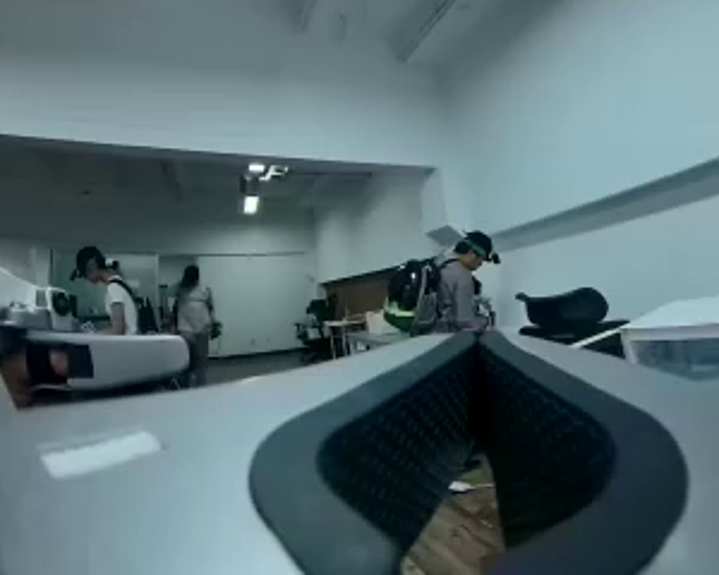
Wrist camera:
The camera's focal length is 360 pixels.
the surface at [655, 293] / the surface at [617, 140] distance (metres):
0.9
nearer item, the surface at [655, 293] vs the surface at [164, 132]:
surface at [655, 293]
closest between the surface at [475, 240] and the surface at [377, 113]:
surface at [475, 240]
